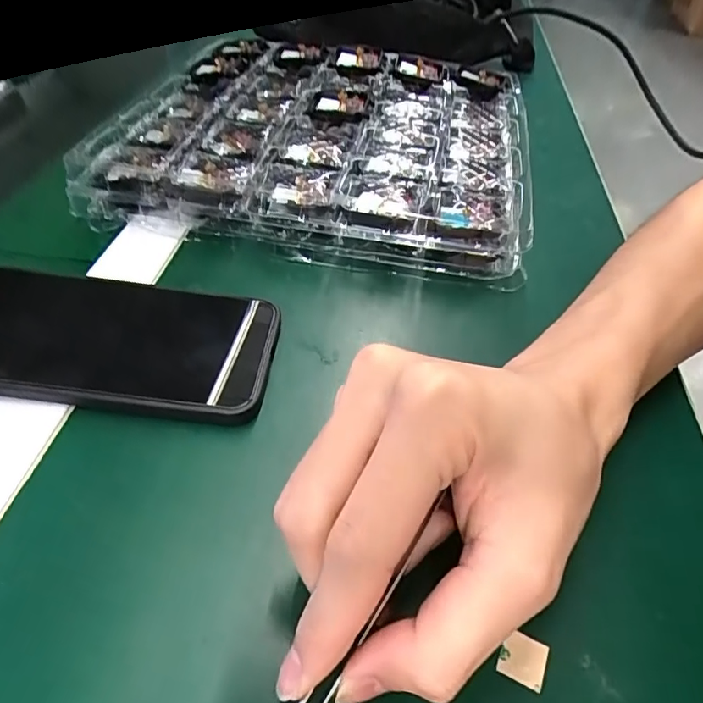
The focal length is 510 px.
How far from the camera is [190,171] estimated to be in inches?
12.92

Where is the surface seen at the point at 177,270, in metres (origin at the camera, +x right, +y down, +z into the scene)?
(-0.109, -0.051, 0.320)

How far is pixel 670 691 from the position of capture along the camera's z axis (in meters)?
0.175

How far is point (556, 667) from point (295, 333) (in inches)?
7.32

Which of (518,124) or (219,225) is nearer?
(219,225)

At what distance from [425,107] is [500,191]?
147 mm

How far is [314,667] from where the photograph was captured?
14.5cm

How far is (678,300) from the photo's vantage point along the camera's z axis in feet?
0.803

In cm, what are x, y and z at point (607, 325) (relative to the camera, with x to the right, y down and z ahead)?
(11.5, -1.2, 22.9)

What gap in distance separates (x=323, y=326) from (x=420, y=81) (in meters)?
0.290

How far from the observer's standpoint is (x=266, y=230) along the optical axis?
12.44 inches

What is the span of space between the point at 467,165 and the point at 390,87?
0.497ft

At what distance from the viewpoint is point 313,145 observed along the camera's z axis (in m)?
0.362

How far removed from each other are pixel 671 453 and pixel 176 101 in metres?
0.426

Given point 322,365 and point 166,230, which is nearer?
point 322,365

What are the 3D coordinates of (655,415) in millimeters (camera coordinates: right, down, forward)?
(142, 30, 239)

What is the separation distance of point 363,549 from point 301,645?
3.7 centimetres

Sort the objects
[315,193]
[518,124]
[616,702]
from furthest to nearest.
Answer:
[518,124]
[315,193]
[616,702]

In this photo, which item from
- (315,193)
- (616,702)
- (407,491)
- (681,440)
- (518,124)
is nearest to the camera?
(407,491)

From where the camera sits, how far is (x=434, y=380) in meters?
0.143

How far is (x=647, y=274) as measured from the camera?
260mm

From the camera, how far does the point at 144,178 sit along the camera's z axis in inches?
12.73

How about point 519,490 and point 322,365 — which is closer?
point 519,490
